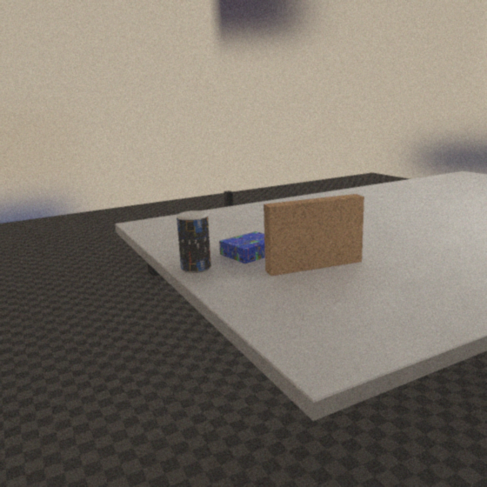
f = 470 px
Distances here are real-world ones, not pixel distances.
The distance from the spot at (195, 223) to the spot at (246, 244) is 15.0 cm.
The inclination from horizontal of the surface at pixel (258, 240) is 1°.
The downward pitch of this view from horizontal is 17°.
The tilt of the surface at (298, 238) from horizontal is 90°.
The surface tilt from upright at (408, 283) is 90°.
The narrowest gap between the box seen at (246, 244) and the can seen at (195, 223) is 6.1 cm.
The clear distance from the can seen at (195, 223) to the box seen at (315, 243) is 12.0 cm.
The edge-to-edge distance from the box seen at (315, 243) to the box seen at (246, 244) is 6.6 cm.
